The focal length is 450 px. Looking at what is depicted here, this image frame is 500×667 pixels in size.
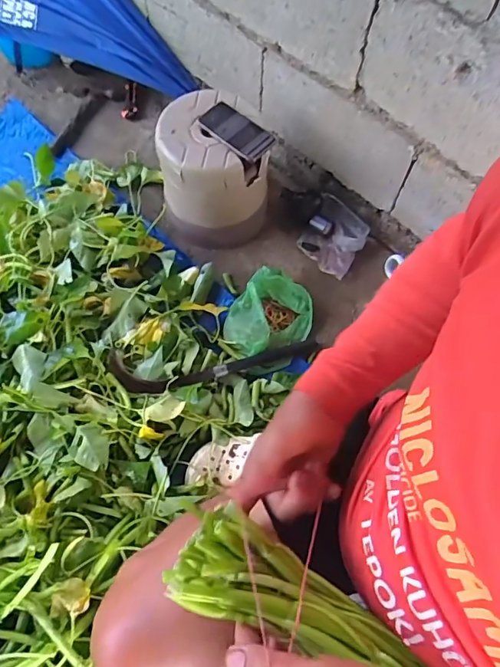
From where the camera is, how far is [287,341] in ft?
3.235

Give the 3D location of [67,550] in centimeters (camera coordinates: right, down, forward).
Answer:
(-28.2, 33.4, 70.0)

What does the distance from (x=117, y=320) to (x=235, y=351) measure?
0.829ft

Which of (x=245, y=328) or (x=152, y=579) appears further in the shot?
(x=245, y=328)

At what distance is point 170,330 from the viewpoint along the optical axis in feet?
3.167

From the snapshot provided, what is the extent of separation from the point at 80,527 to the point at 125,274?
1.738 feet

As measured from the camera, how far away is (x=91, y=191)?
1.054m

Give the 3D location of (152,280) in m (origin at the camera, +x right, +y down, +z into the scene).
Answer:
(-0.218, -0.120, 1.023)

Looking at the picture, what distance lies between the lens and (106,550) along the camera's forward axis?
2.315 ft

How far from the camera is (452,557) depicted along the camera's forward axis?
1.093 feet

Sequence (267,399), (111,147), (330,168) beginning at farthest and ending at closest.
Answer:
(111,147) → (330,168) → (267,399)

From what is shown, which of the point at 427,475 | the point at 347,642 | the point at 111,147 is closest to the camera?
the point at 427,475

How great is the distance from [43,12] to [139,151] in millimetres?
386

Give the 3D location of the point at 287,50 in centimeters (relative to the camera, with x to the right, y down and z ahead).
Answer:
(7.9, -59.0, 94.9)

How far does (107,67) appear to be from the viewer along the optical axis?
1215 mm

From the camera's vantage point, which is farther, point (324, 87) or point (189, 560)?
point (324, 87)

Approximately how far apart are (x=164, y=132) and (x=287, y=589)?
0.854m

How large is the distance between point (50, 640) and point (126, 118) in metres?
1.216

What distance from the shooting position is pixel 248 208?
3.363ft

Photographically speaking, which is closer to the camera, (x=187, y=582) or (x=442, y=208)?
(x=187, y=582)

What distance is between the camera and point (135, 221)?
1068 millimetres

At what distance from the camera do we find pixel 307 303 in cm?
101.7

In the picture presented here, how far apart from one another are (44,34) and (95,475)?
111.3 centimetres
